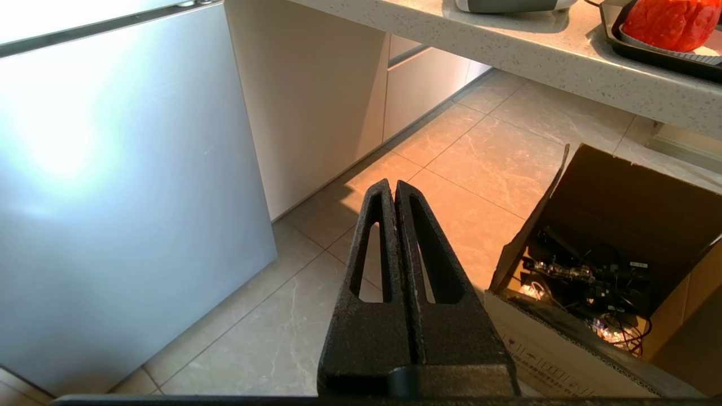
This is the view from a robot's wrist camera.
Of the spot at pixel 218,254 and the spot at pixel 539,335, the more distant from the viewpoint is the spot at pixel 218,254.
The spot at pixel 468,42 sits 18.1 inches from the camera.
The distance from the camera to the spot at pixel 416,85 is 57.2 inches.
From the look of it, the spot at pixel 216,194 is 33.3 inches from the camera.
In this image, the depth of the spot at pixel 245,277 is roughly 42.5 inches.
The spot at pixel 630,216 lies at roughly 38.2 inches from the camera.
